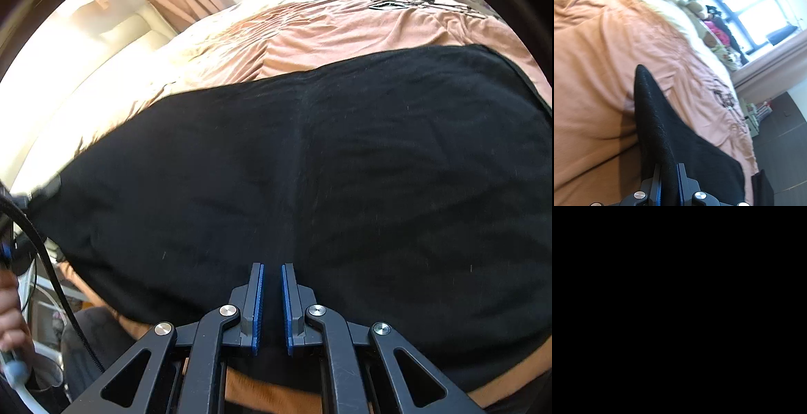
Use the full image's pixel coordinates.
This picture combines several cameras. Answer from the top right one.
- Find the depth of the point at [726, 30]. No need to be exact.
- Close to 164 cm.
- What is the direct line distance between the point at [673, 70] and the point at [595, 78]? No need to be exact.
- Looks like 32 cm.
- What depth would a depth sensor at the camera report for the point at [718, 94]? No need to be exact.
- Maybe 80 cm.
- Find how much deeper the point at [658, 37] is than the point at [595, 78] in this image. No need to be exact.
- Close to 38 cm.
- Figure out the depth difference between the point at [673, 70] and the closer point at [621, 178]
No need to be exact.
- 34 cm, approximately.
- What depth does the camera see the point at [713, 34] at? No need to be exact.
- 150 cm.
